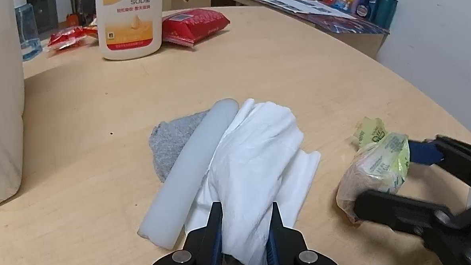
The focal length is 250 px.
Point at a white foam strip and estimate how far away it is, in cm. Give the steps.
Pixel: (189, 172)
Opposite edges: (174, 162), (204, 177)
Span in the image = √((204 - 174)² + (177 - 162)²) = 34 px
Physical span ≈ 1.8 cm
Depth = focal length · physical span / span in the image = 250 · 1.8 / 34 = 13.2 cm
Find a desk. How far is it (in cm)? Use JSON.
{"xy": [90, 116], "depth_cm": 18.1}
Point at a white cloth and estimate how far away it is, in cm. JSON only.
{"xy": [257, 156], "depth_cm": 12.6}
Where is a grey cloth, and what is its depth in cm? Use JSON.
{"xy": [171, 140], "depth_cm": 14.7}
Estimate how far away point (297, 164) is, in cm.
14.0
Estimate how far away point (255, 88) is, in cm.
24.7
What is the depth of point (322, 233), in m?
0.138
